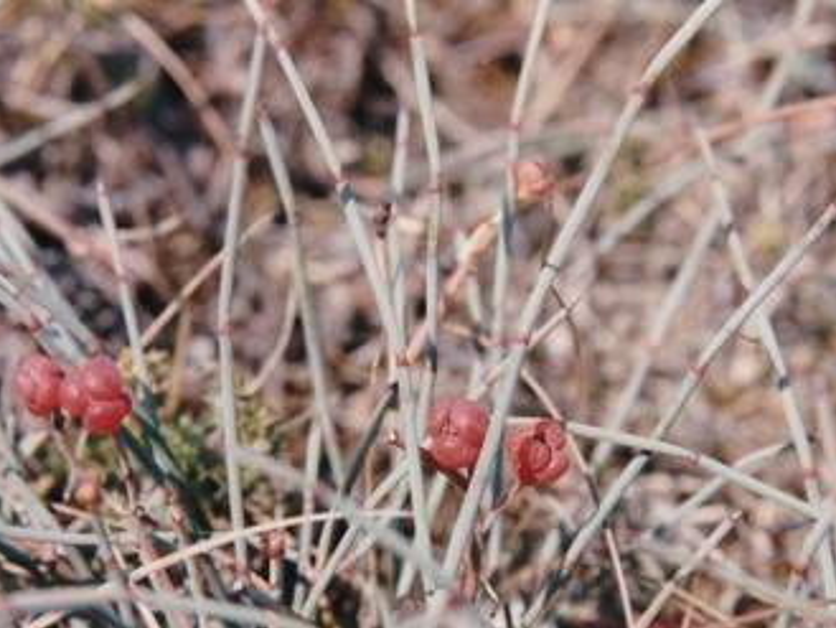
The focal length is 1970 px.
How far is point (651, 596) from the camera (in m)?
0.24
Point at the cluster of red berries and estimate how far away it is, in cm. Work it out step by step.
Pixel: (519, 443)
Opposite edges: (428, 425), (567, 461)
Apparent size = √((567 − 428)² + (461 − 425)²) = 144 px
Actual size ≈ 1.4 cm
Distance from the camera = focal length × actual size ÷ apparent size = 1970 × 1.4 ÷ 144 = 19.2 cm
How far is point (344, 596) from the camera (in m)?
0.23
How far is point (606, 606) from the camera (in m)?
0.24
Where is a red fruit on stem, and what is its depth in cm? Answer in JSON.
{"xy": [97, 395], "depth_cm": 18.8}
